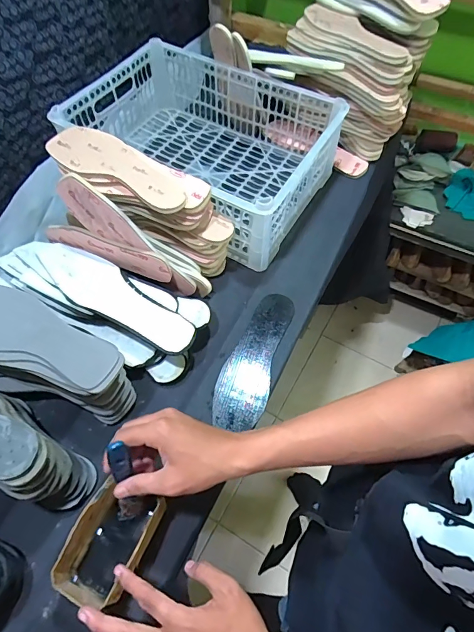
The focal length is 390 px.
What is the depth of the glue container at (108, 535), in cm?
45.0
